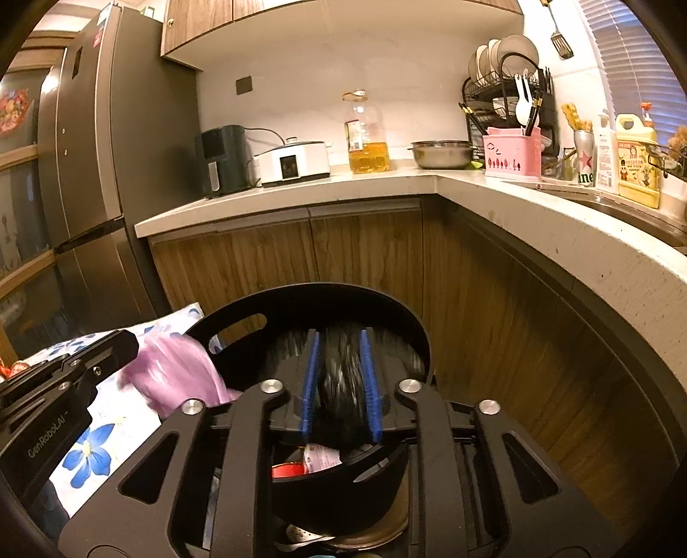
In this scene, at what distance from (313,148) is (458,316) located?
732mm

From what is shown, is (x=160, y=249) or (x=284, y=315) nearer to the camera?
(x=284, y=315)

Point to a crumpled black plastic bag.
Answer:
[341,386]

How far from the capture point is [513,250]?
311 millimetres

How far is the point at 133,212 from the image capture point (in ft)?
2.305

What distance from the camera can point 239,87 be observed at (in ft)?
3.273

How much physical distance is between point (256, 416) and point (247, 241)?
28.38 inches

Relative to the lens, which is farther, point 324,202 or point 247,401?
point 324,202

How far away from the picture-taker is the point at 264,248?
0.733 m

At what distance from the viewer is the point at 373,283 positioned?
2.458ft

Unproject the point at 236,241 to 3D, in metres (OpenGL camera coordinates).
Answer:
(-0.310, 0.093, -0.732)

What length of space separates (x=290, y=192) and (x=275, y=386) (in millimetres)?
629

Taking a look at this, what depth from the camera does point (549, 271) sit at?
0.741ft

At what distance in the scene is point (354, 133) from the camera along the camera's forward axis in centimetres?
88.1

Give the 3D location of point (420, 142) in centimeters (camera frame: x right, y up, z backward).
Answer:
(30.9, 50.9, -89.2)

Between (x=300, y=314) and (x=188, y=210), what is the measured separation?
614mm

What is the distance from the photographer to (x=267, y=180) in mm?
901

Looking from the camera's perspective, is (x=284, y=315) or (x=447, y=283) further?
(x=447, y=283)

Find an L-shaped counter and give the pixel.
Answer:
[493,184]
